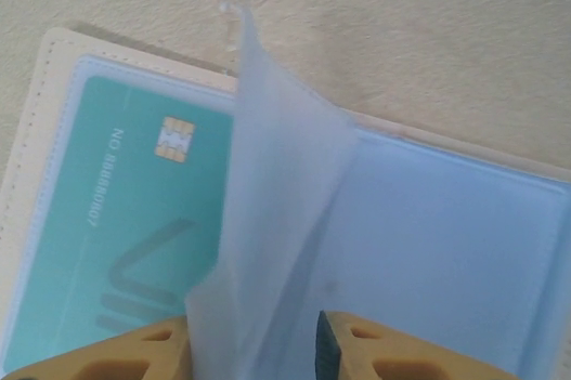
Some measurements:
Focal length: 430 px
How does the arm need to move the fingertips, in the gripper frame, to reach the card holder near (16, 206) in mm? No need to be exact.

70 millimeters left, 12 millimeters up, 34 millimeters forward

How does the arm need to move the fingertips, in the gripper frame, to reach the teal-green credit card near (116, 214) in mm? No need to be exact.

40 millimeters left, 11 millimeters up, 31 millimeters forward

